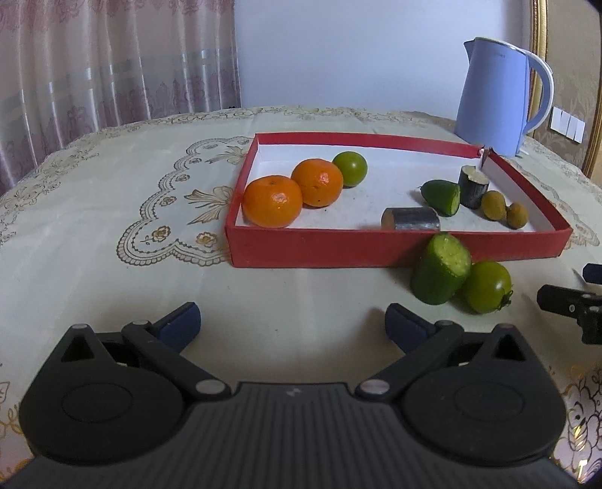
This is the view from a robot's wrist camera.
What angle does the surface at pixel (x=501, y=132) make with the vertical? about 7°
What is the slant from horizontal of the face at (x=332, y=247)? about 86°
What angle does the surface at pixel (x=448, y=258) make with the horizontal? about 22°
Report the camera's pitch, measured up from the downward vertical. about 50°
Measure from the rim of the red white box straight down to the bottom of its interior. about 0.031 metres
